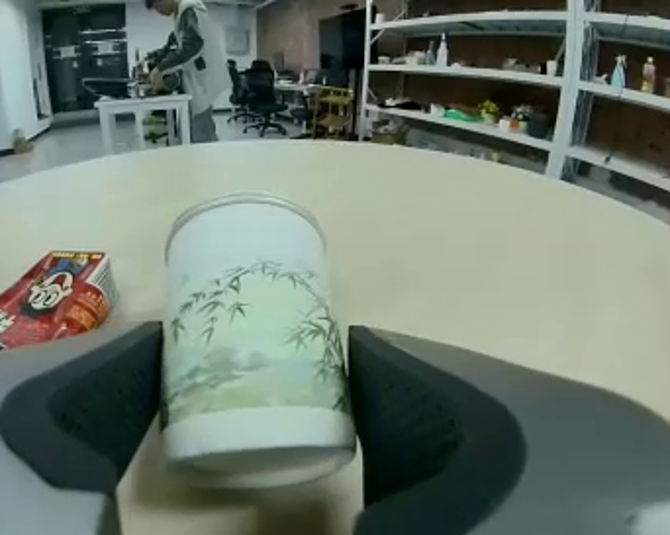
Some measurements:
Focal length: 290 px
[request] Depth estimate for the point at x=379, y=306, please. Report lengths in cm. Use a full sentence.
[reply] From the lens, the point at x=379, y=306 is about 18.8 centimeters away.
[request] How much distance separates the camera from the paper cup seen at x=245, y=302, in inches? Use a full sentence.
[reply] Measured from the camera, the paper cup seen at x=245, y=302 is 3.5 inches away.
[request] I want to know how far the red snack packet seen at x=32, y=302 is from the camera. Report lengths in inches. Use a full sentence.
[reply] The camera sees the red snack packet seen at x=32, y=302 at a depth of 4.3 inches.
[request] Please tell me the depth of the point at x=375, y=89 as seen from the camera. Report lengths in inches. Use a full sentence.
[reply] The estimated depth of the point at x=375, y=89 from the camera is 129.8 inches.
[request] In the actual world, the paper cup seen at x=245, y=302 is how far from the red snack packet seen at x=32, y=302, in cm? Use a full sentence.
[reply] Between the paper cup seen at x=245, y=302 and the red snack packet seen at x=32, y=302, the distance is 12.8 centimeters.
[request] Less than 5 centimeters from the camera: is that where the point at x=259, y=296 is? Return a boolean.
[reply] false
